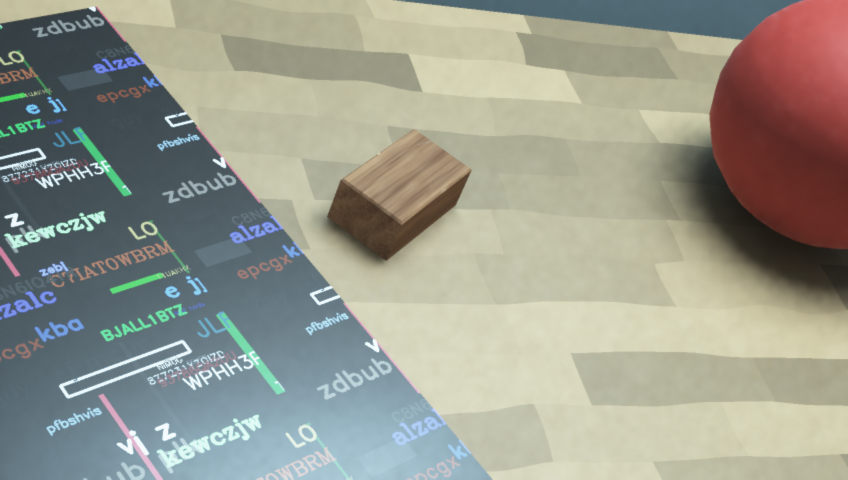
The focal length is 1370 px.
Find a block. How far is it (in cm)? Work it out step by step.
Position in the image: (398, 193)
Endpoints: (371, 158), (426, 227)
Apparent size = sqrt((426 - 371)**2 + (227 - 158)**2) = 88 px
Physical size ~ 2.5 cm
Distance = focal length * physical size / apparent size = 1370 * 2.5 / 88 = 38.9 cm
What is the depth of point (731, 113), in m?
0.419
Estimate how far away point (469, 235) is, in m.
0.397
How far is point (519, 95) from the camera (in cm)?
45.5
